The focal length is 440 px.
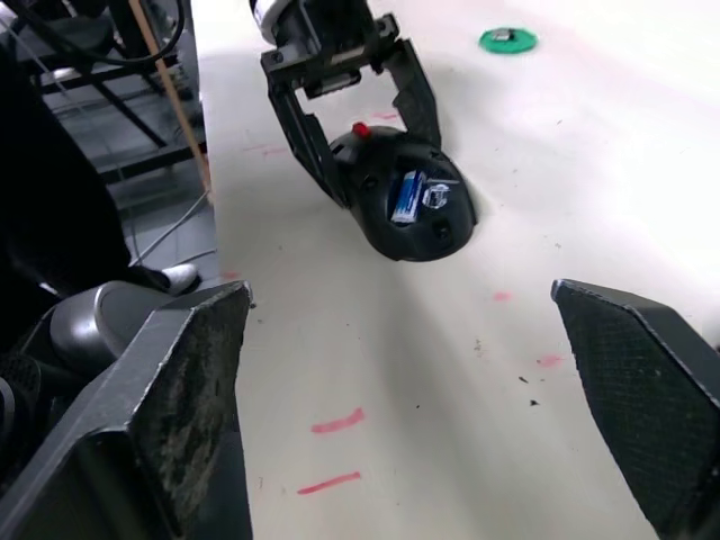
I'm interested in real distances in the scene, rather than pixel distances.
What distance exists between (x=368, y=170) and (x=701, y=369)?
0.189 m

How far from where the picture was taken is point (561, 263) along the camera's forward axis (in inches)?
8.16

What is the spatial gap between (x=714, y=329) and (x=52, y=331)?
1.402ft

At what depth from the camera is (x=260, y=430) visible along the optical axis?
0.547 feet

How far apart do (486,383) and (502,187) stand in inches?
4.86

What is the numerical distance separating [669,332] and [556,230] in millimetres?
165

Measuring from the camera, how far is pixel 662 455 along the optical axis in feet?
0.219

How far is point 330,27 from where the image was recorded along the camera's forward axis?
0.219 metres

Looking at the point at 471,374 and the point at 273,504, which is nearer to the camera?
the point at 273,504

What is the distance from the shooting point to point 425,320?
0.194 m

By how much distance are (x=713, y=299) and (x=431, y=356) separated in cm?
12.3

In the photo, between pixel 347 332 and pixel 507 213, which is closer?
pixel 347 332

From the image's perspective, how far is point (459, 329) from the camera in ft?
0.620

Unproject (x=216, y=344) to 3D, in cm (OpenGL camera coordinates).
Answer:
(-2.6, -1.4, -8.0)

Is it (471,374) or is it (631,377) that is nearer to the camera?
(631,377)

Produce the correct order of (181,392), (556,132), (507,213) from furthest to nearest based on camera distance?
(556,132), (507,213), (181,392)

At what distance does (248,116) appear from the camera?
33.0 centimetres

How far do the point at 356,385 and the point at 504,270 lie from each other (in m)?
0.090

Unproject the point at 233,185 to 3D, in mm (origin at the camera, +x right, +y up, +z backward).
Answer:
(-76, 51, -270)

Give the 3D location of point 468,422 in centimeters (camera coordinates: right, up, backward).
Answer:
(4.1, -5.7, -16.1)

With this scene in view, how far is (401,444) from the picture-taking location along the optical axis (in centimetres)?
15.8

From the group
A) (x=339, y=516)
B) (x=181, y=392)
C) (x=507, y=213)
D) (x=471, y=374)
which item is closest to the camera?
(x=181, y=392)

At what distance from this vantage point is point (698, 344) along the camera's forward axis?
0.217ft
